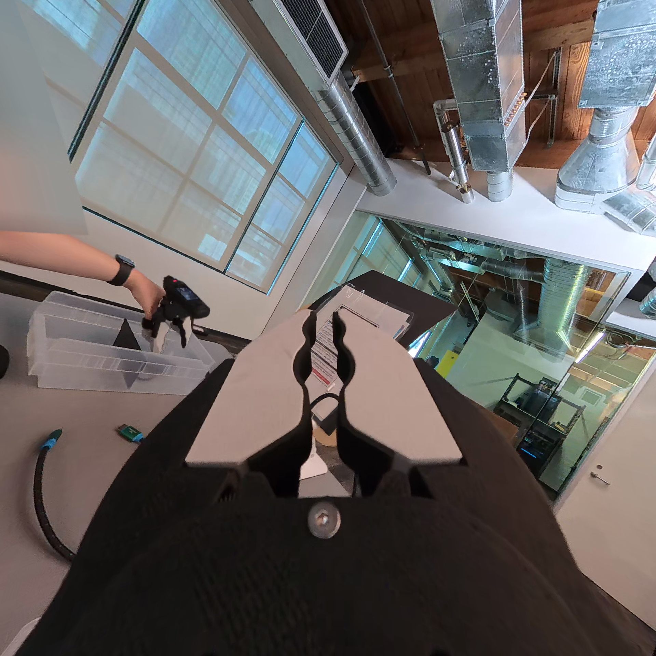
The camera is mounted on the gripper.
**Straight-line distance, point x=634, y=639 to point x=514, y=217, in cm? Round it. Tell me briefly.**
Between point x=634, y=639 and point x=514, y=217, the distance is 352 centimeters.

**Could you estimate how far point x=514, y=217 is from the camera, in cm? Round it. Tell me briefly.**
The depth of point x=514, y=217 is 260 centimeters.

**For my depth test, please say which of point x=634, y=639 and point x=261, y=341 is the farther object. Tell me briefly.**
Looking at point x=634, y=639 and point x=261, y=341, the one further back is point x=634, y=639.

